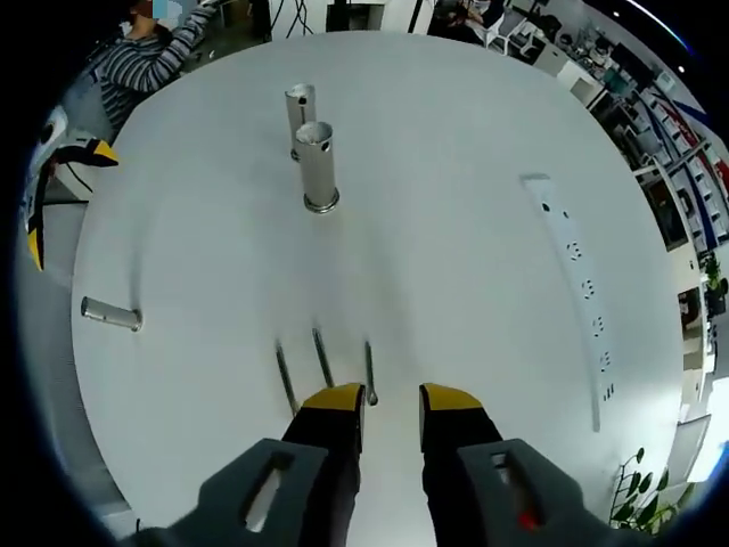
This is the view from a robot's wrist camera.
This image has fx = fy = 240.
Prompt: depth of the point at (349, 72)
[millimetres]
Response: The depth is 222 mm.

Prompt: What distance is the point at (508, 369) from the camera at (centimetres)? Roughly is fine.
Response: 15 cm, roughly.

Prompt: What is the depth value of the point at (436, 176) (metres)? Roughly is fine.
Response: Approximately 0.18 m.

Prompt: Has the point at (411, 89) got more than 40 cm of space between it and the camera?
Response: No

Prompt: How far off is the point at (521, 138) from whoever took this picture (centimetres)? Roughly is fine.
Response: The camera is 23 cm from the point at (521, 138).

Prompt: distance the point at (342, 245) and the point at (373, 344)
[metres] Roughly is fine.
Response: That's roughly 0.07 m.

